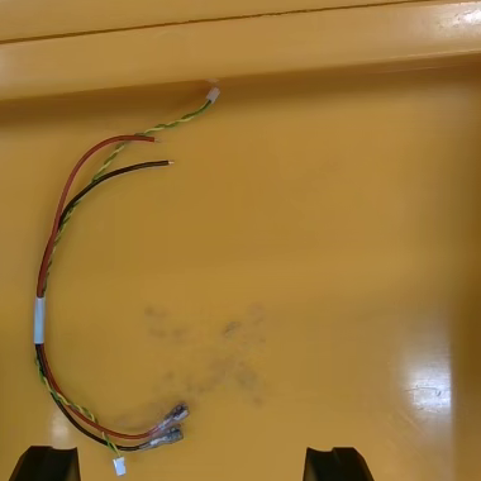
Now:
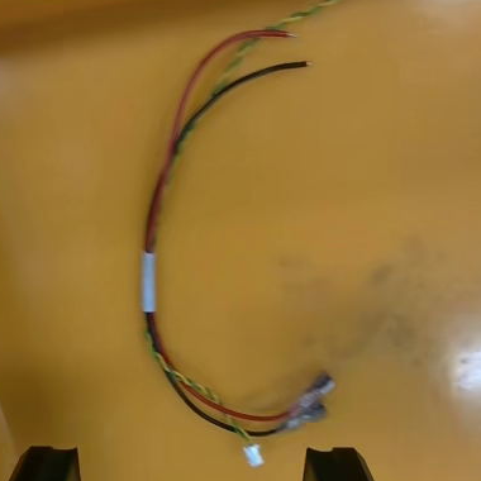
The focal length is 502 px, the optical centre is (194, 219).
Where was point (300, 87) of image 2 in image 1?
[163, 180]
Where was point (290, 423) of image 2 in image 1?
[152, 442]
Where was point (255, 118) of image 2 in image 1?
[127, 200]
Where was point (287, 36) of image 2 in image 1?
[154, 140]
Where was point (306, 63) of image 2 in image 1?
[169, 162]
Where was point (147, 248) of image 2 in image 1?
[38, 293]
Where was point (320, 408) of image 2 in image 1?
[176, 431]
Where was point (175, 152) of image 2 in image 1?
[61, 222]
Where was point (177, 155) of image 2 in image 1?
[64, 223]
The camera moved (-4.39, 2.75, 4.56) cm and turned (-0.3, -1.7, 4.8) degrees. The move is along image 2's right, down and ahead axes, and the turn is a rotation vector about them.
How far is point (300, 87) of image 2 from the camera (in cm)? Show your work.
Match in image 1: (163, 180)
Lens distortion: small
Without the rotation = (163, 180) rotated by (0.3, 1.7, -4.8) degrees = (175, 180)
Disparity in x = 175 - 300 = -125 px
Pixels from centre = 175 - 194 = -19 px
Depth = (focal length × move right - pixels from centre × move ahead) / disparity = (502 × (-4.39) - (-19) × 4.56) / (-125) = (-2203.78 - (-86.64)) / (-125) = -2117.14 / (-125) = 16.9 cm
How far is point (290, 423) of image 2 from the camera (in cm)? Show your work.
Match in image 1: (152, 442)
Lens distortion: small
Without the rotation = (152, 442) rotated by (0.3, 1.7, -4.8) degrees = (186, 441)
Disparity in x = 186 - 290 = -104 px
Pixels from centre = 186 - 194 = -8 px
Depth = (focal length × move right - pixels from centre × move ahead) / disparity = (502 × (-4.39) - (-8) × 4.56) / (-104) = (-2203.78 - (-36.48)) / (-104) = -2167.3 / (-104) = 20.8 cm
